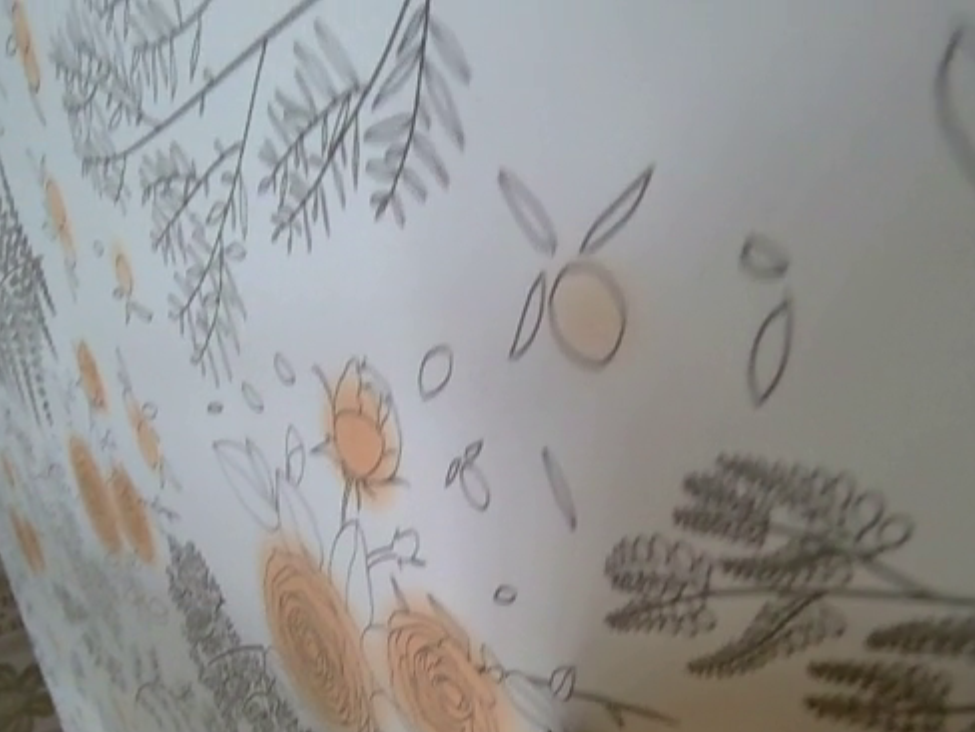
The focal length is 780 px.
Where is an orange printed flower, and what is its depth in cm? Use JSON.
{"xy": [364, 447], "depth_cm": 10.8}
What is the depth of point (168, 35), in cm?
11.6
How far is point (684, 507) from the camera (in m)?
0.069
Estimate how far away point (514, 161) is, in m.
0.072
